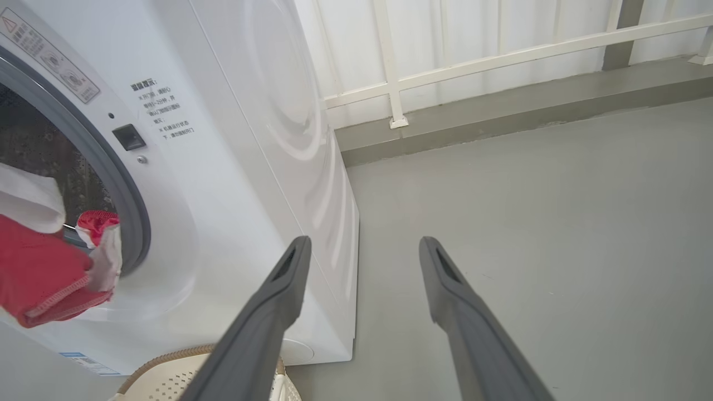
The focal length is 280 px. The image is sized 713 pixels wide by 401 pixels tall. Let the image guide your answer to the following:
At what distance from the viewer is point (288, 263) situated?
0.091 m

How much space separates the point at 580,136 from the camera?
0.801m

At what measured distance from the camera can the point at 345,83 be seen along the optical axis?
0.985 metres

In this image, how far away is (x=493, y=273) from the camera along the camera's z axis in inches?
20.96

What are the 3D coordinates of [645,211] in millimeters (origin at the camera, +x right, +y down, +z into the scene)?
(602, 26, 541)

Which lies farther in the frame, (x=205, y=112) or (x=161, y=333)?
(x=161, y=333)

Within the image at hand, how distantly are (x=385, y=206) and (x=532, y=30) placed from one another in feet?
2.570

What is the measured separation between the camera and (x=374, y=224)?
0.739 metres

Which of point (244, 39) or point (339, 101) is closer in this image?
point (244, 39)

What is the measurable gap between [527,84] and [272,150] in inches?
43.77

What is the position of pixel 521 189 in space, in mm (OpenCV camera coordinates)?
(427, -23, 694)

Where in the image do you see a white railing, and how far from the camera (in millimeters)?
(445, 60), 945 millimeters

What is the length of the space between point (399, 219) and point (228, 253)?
50.3 cm

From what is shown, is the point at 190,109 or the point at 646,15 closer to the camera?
the point at 190,109

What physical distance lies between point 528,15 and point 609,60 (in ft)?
1.253

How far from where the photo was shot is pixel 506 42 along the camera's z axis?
0.916 metres

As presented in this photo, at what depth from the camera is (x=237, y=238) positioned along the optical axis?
0.283m

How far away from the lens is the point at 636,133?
0.734m
